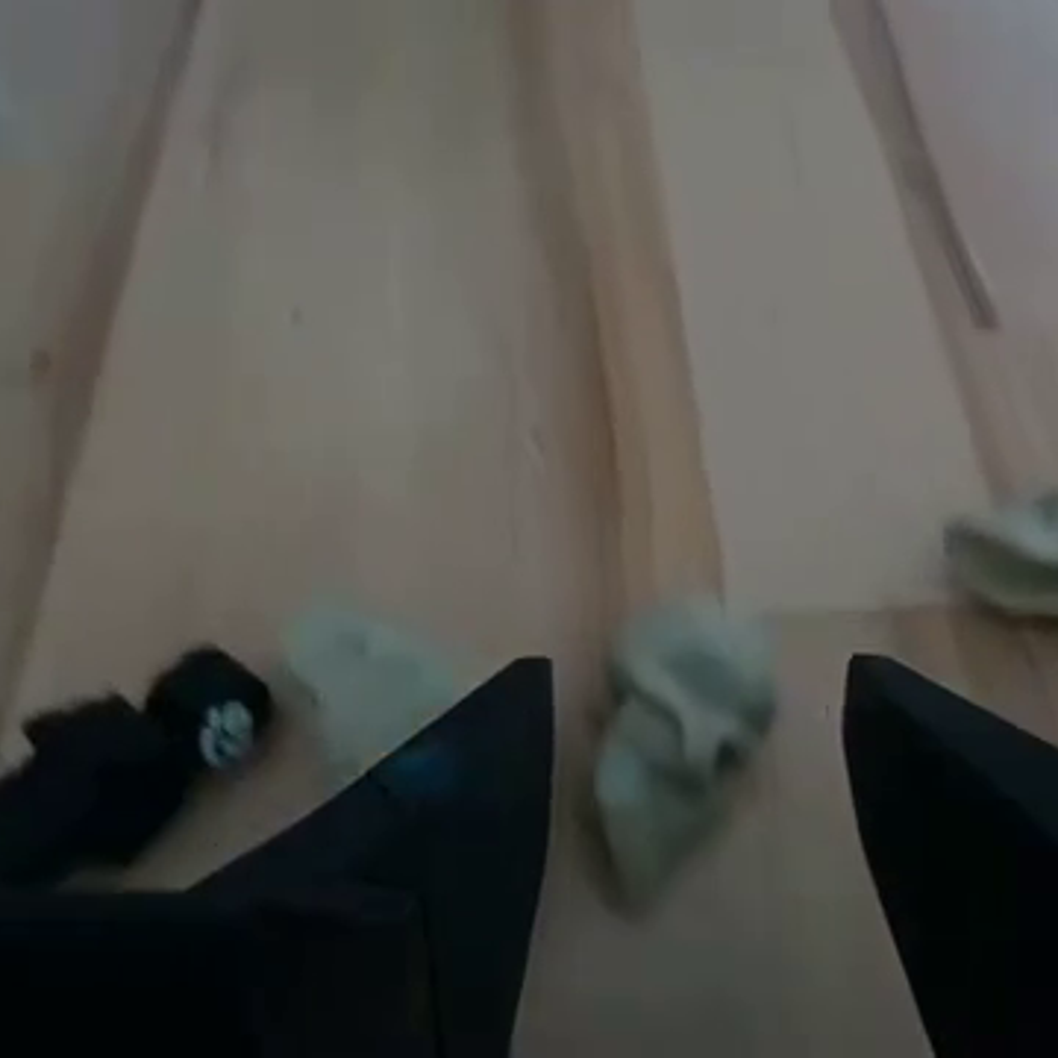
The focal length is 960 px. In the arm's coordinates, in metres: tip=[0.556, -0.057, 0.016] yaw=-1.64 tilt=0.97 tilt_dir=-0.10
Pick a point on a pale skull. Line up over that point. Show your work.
Pale skull: pixel (674, 739)
Spot straight below the gripper: (685, 697)
Gap right in the image ≈ -0.002 m
Gap up in the image ≈ -0.006 m
Image right, in the arm's axes = (cos(yaw), sin(yaw)) = (cos(-1.64), sin(-1.64)) = (-0.069, -0.998)
Image up, in the arm's axes = (-sin(yaw), cos(yaw)) = (0.998, -0.069)
Move = gap right × image right + gap up × image up = -0.002 × (-0.069, -0.998) + (-0.006) × (0.998, -0.069) = (-0.006, 0.002) m
Goal = tip + move = (0.556, -0.057) + (-0.006, 0.002) = (0.550, -0.055) m
Length of the move = √((-0.006)² + 0.002²) = 0.006 m
Lined up before moving (within 0.02 m)? 0.006 < 0.02, so yes
